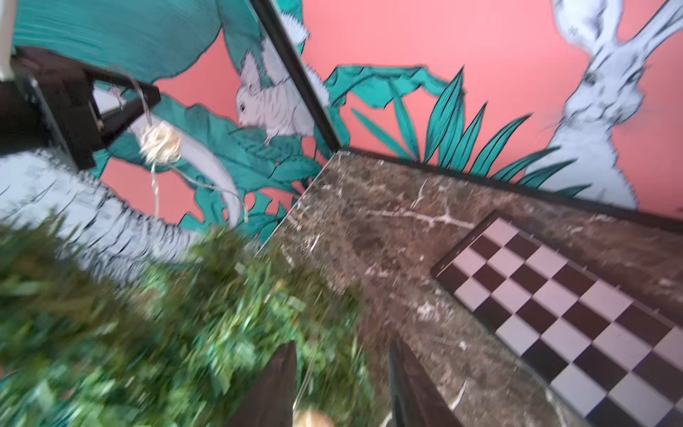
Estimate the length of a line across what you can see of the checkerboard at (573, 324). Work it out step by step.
Actual size: about 13.6 cm
Endpoints: (538, 377), (603, 279)
Size in the image = sqrt((603 - 538)^2 + (377 - 279)^2) = 118 px
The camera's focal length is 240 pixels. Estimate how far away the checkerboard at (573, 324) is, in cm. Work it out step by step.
Depth = focal length * actual size / size in the image = 240 * 13.6 / 118 = 27.7 cm
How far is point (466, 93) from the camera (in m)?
0.38
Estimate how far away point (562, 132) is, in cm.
33.8
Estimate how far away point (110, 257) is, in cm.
44.2
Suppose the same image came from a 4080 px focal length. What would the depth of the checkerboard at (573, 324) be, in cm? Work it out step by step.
Depth = focal length * actual size / size in the image = 4080 * 13.6 / 118 = 470.2 cm
